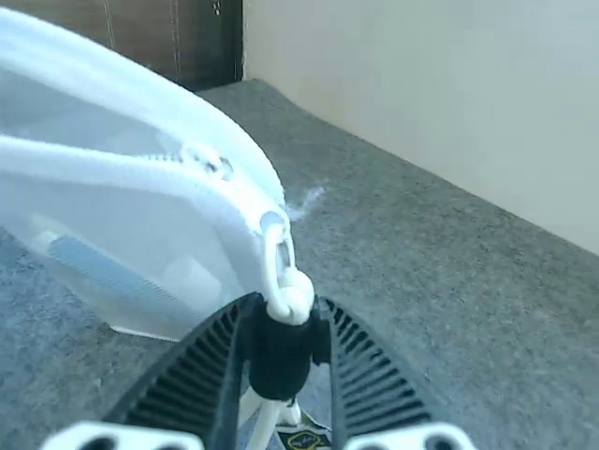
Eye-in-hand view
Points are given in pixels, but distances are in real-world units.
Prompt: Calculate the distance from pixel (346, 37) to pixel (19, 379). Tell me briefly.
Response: Straight-line distance, pixel (346, 37) to pixel (19, 379): 44.3 cm.

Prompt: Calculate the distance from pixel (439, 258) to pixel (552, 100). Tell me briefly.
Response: Straight-line distance, pixel (439, 258) to pixel (552, 100): 16.9 cm.

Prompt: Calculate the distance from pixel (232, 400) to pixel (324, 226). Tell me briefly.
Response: Straight-line distance, pixel (232, 400) to pixel (324, 226): 25.2 cm.

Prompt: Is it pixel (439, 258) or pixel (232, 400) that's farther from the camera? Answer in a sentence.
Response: Checking pixel (439, 258) against pixel (232, 400), the farther from the camera turns out to be pixel (439, 258).

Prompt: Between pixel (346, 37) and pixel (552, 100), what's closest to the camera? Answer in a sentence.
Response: Out of pixel (346, 37) and pixel (552, 100), closest to the camera is pixel (552, 100).

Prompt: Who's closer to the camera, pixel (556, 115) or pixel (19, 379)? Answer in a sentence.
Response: When pixel (556, 115) and pixel (19, 379) are compared by distance to the camera, the closer is pixel (19, 379).

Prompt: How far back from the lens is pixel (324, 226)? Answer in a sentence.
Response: The estimated depth of pixel (324, 226) from the camera is 34.0 cm.

